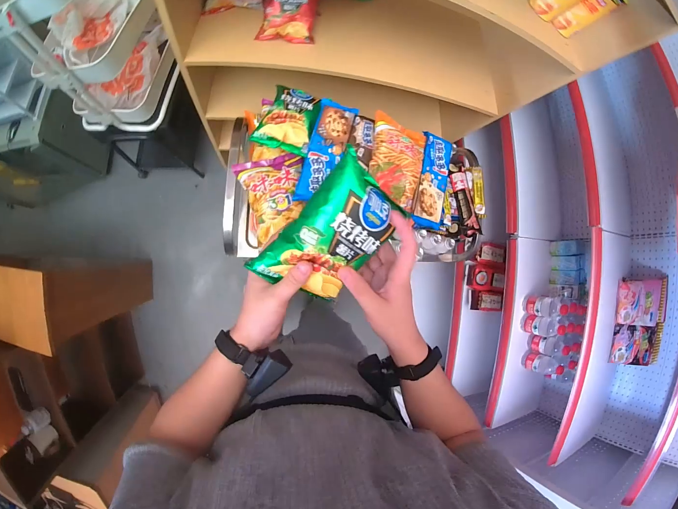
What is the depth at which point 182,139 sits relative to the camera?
1015 mm

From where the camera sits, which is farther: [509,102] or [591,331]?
[509,102]

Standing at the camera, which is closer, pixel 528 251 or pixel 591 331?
pixel 591 331

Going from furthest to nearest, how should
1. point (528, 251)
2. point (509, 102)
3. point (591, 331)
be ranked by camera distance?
point (528, 251)
point (509, 102)
point (591, 331)

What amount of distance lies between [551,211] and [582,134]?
15.35 inches

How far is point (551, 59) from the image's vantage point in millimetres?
524

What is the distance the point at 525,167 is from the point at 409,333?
84.9cm

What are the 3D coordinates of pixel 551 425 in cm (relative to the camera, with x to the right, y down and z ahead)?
(87.9, 73.0, 86.5)

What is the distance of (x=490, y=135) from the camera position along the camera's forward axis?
3.482 ft

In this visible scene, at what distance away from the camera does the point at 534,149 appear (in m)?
0.882

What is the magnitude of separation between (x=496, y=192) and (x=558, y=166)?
300mm

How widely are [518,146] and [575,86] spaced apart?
1.089 feet

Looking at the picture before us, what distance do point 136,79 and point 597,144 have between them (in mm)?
1270

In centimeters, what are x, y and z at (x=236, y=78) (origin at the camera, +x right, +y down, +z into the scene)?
(-33.3, -56.3, 81.1)

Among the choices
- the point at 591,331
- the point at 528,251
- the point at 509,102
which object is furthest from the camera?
the point at 528,251

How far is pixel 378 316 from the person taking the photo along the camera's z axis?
0.360 m

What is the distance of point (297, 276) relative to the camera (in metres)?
0.345

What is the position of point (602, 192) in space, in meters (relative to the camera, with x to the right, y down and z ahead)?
(0.693, -0.149, 0.547)

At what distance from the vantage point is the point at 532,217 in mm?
868

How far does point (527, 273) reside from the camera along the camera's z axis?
85.9 centimetres

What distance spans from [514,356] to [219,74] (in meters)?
1.373

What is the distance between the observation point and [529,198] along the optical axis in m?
0.867
